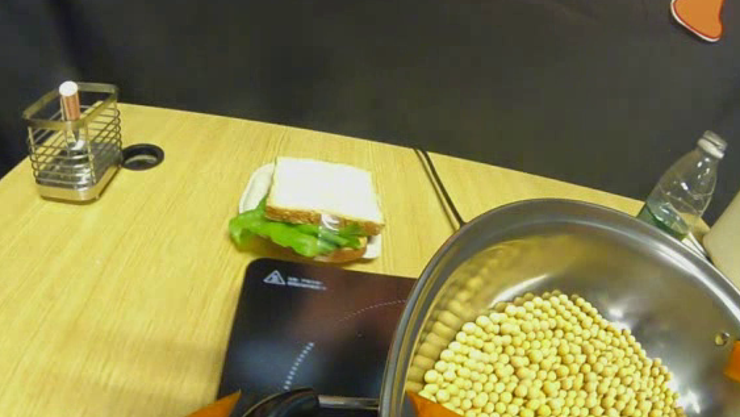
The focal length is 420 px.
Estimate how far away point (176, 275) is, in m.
0.322
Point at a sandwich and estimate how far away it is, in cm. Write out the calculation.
Pixel: (316, 215)
Edges: (261, 200), (383, 222)
Span in the image = sqrt((383 - 261)^2 + (222 - 200)^2) = 124 px
Physical span: about 10.8 cm
Distance = focal length * physical span / span in the image = 420 * 10.8 / 124 = 36.6 cm
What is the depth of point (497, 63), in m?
0.528
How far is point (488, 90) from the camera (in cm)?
55.9
